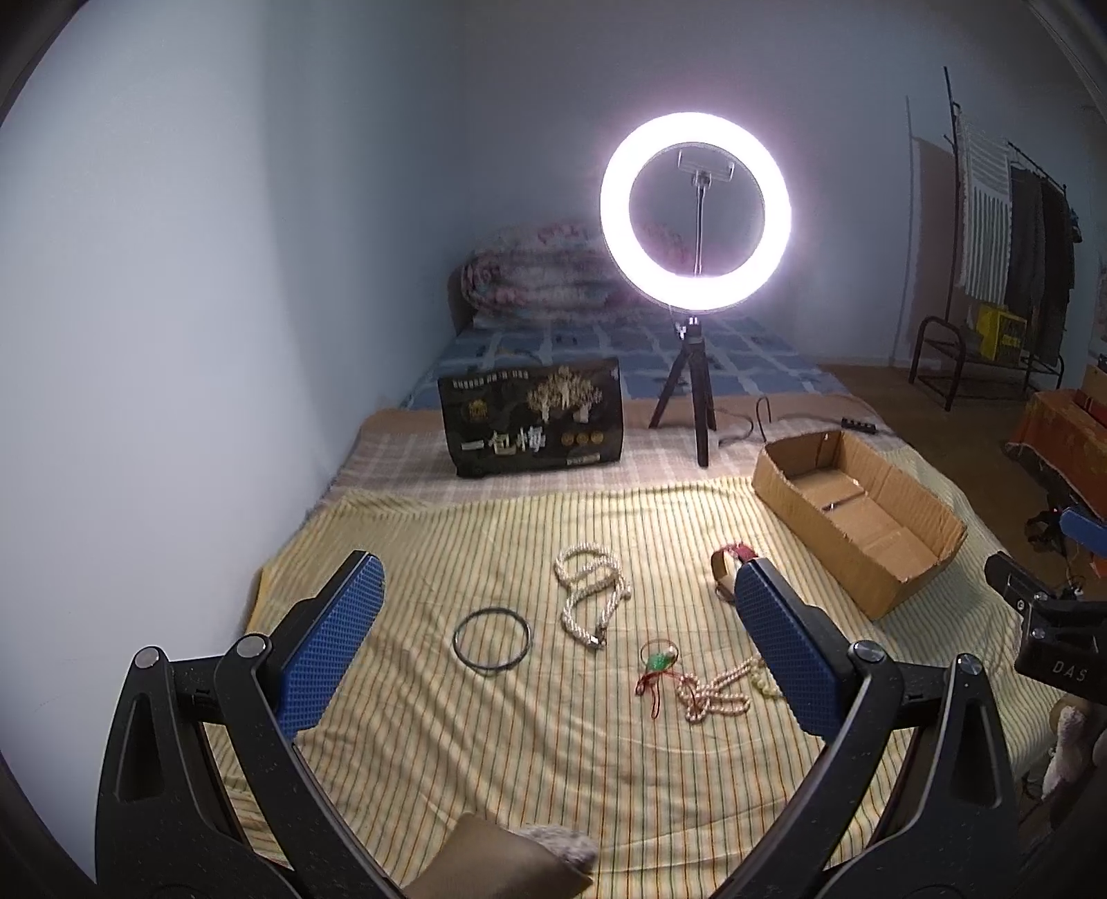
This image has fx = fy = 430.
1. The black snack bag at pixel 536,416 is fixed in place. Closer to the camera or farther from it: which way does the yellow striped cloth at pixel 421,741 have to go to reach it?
Farther.
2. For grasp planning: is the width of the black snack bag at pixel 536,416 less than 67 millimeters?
No.
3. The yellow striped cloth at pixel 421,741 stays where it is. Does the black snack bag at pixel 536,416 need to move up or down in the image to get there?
Down.
